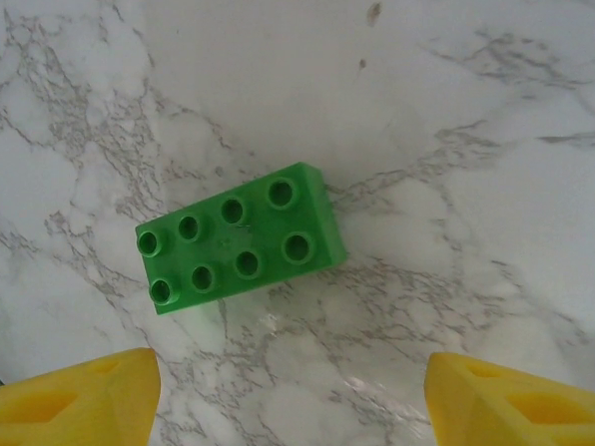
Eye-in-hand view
[INFO] camera depth of the spot at pixel <406, 403>: 12.2 centimeters.
[INFO] real distance the spot at pixel <198, 84> to the spot at pixel <198, 72>: 0.5 centimeters.
[INFO] the spot at pixel <229, 158> distance to camera: 14.2 centimeters.
[INFO] the spot at pixel <17, 202> to the spot at pixel <499, 158> straight line: 19.8 centimeters.
[INFO] the spot at pixel <229, 158> to the spot at pixel <378, 406> dist: 9.8 centimeters.
[INFO] the spot at pixel <198, 72> depth estimate: 14.6 centimeters.
[INFO] camera depth of the spot at pixel <499, 158>: 11.3 centimeters.
